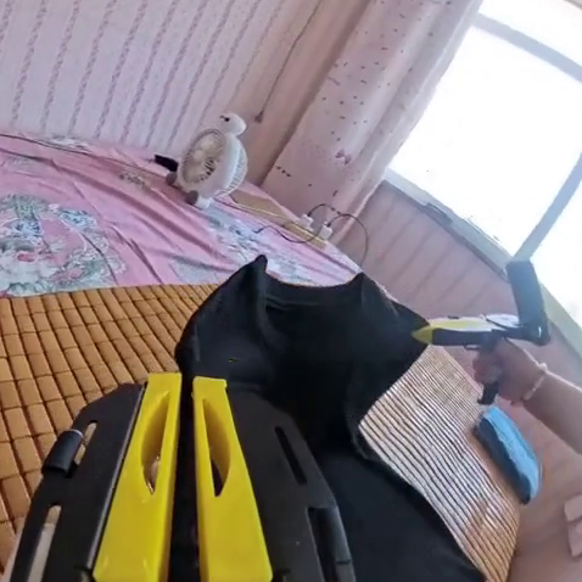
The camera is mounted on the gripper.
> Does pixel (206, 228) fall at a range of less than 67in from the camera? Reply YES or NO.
YES
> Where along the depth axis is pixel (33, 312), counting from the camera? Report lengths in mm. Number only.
454
